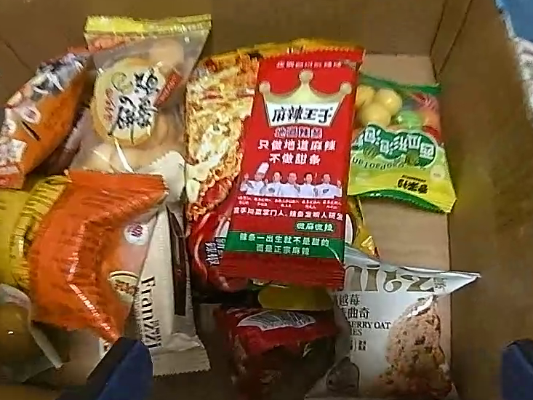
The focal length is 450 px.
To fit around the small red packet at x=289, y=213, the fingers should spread 6.4 centimeters.
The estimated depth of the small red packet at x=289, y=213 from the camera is 24.9 centimeters.
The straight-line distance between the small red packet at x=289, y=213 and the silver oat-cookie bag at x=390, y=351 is 9.4 centimeters.
